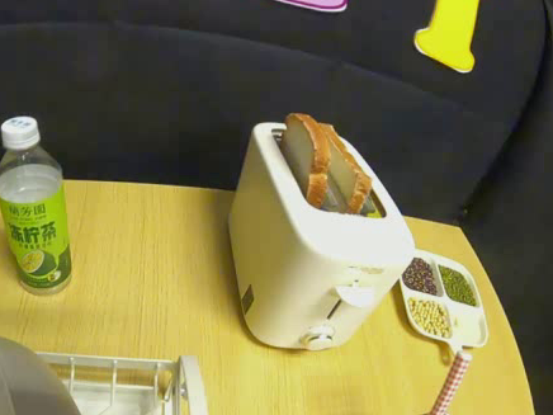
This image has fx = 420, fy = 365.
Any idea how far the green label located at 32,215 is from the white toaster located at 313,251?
Roughly 0.234 metres in a straight line.
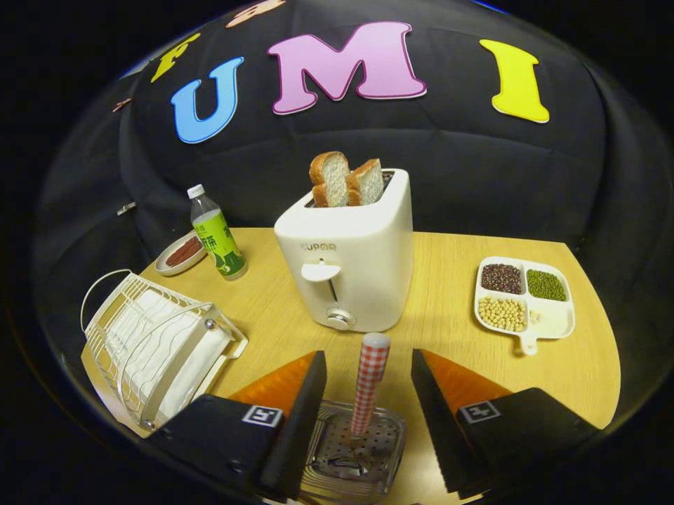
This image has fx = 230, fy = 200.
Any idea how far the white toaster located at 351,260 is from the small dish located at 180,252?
Roughly 0.584 metres in a straight line.
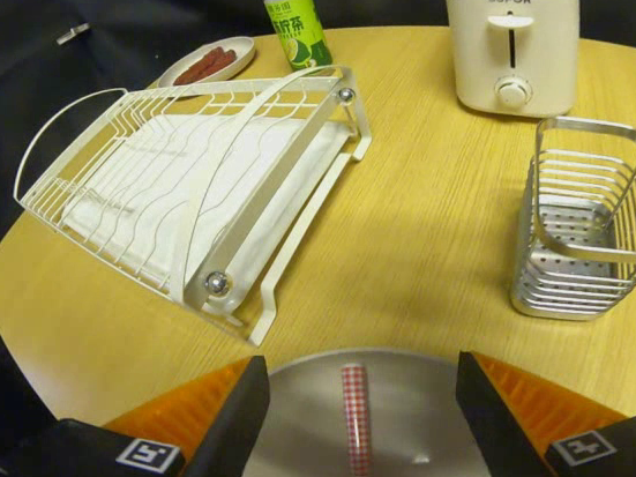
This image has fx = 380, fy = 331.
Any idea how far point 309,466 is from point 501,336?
Roughly 0.154 metres in a straight line.
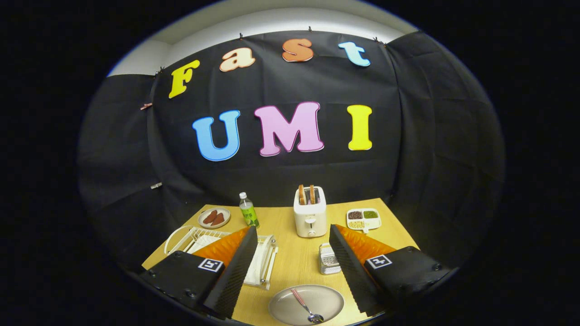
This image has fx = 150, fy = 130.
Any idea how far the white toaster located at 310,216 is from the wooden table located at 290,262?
Roughly 0.211 metres in a straight line.
